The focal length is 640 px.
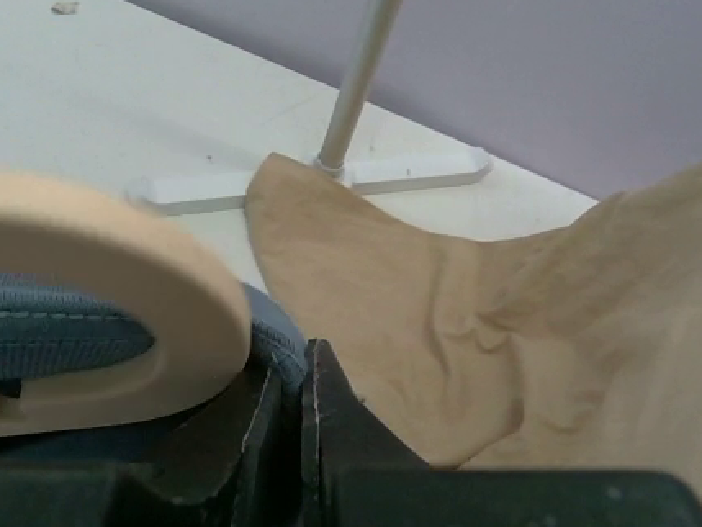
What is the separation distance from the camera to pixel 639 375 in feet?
1.107

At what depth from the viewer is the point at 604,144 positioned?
699mm

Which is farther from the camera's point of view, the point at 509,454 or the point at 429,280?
the point at 429,280

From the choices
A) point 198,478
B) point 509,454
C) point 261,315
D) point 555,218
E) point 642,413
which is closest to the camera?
point 198,478

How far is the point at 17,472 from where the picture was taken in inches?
1.31

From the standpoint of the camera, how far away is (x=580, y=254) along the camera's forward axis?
0.502 m

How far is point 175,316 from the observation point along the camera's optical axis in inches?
4.02

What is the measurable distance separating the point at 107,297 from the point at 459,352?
18.10 inches

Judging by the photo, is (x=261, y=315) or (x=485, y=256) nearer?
(x=261, y=315)

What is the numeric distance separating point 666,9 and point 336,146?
314 millimetres

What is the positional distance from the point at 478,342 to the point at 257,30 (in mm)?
443

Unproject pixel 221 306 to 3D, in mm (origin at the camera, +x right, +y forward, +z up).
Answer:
(-21, 103, -7)

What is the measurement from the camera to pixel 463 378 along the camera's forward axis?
1.693ft

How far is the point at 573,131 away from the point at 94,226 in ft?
2.246

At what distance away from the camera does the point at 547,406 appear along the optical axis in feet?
1.417

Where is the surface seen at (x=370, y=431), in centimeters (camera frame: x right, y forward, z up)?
(0.3, 9.1, -2.4)

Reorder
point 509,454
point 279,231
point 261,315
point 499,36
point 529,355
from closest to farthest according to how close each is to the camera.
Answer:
point 261,315 < point 509,454 < point 529,355 < point 279,231 < point 499,36

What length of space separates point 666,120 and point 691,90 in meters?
0.038

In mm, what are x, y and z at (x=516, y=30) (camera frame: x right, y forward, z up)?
(160, 634, 226)

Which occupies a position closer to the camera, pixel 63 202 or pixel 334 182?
pixel 63 202

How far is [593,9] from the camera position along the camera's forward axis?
0.595 metres

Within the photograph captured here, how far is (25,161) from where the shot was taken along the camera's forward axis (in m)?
0.590

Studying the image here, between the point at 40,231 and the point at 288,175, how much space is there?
533 millimetres
